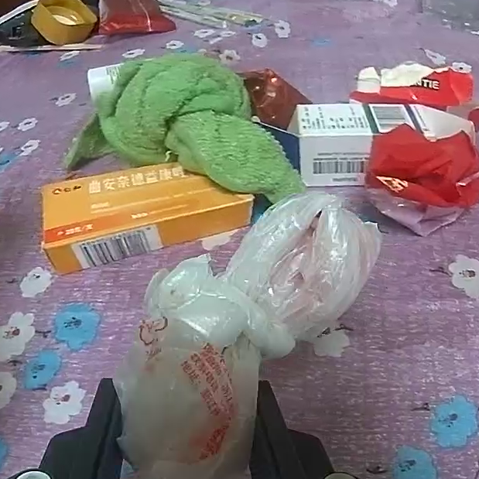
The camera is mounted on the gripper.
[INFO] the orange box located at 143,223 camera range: 22.4 cm
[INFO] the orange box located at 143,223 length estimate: 9.4 cm
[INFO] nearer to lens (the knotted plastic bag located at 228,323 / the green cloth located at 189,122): the knotted plastic bag
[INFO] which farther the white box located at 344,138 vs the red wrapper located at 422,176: the white box
